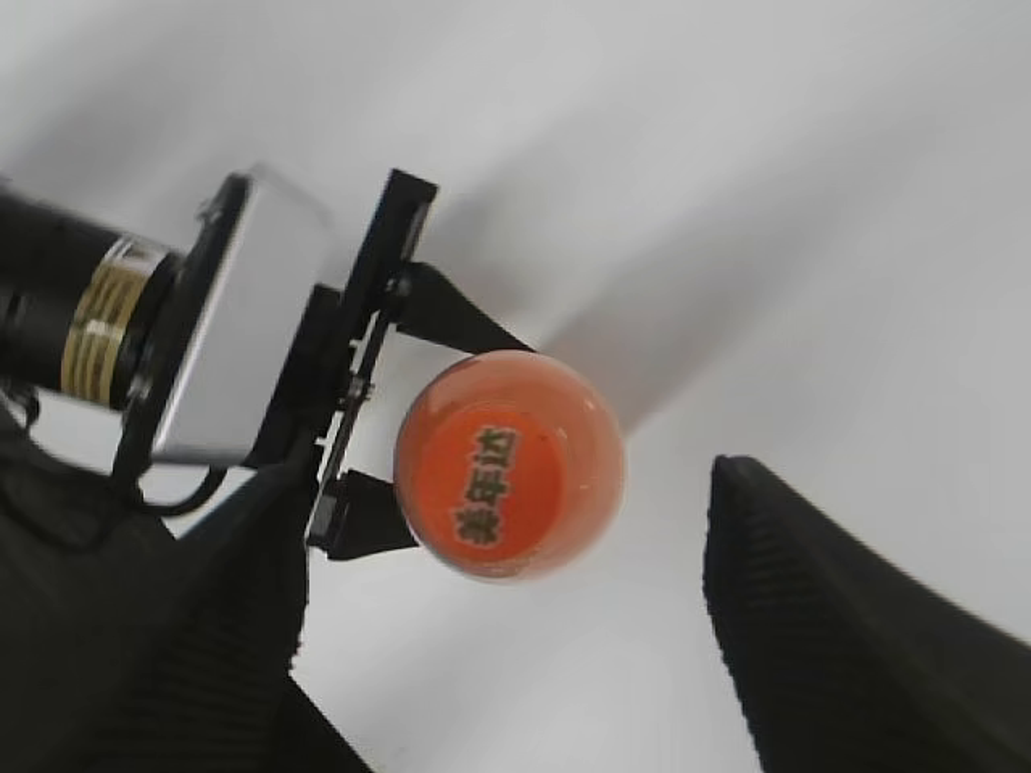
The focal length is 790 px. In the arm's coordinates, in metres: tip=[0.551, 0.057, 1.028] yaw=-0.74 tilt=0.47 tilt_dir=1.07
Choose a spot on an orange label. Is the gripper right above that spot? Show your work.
Orange label: pixel (492, 475)
Going straight down, the gripper lands at: (527, 495)
Error right in the picture ≈ -0.006 m
Error up in the picture ≈ 0.004 m
Picture right, in the arm's axes = (cos(yaw), sin(yaw)) = (cos(-0.74), sin(-0.74)) = (0.738, -0.674)
Picture up, in the arm's axes = (-sin(yaw), cos(yaw)) = (0.674, 0.738)
Move = error right * picture right + error up * picture up = -0.006 * (0.738, -0.674) + 0.004 * (0.674, 0.738) = (-0.002, 0.007) m
Target = tip + move = (0.551, 0.057) + (-0.002, 0.007) = (0.549, 0.064) m
Length of the move = sqrt((-0.002)^2 + 0.007^2) = 0.007 m
Lined up (within 0.02 m)? 0.007 < 0.02, so yes
